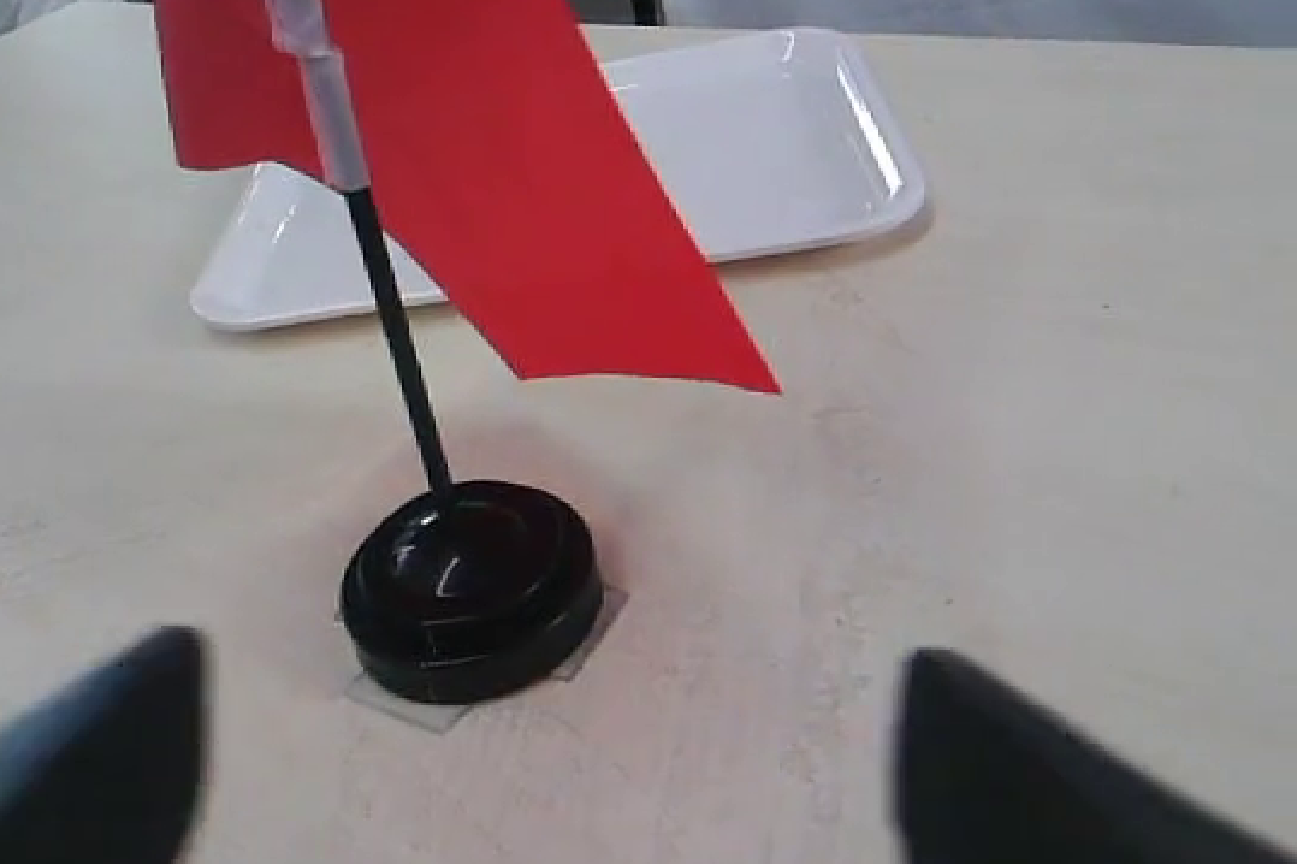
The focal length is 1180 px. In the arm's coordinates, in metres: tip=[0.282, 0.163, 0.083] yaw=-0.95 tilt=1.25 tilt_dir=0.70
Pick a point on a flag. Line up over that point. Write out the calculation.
Flag: at (458, 114)
Spot straight below the gripper: below the picture
Gap right in the picture ≈ -0.015 m
Gap up in the picture ≈ 0.153 m
Picture right, in the arm's axes = (cos(yaw), sin(yaw)) = (cos(-0.95), sin(-0.95)) = (0.582, -0.813)
Picture up, in the arm's axes = (-sin(yaw), cos(yaw)) = (0.813, 0.582)
Move = gap right × picture right + gap up × picture up = -0.015 × (0.582, -0.813) + 0.153 × (0.813, 0.582) = (0.116, 0.101) m
Target = tip + move = (0.282, 0.163) + (0.116, 0.101) = (0.398, 0.264) m
Length of the move = √(0.116² + 0.101²) = 0.154 m
Lined up before the move (within 0.02 m)? 0.154 ≥ 0.02, so no
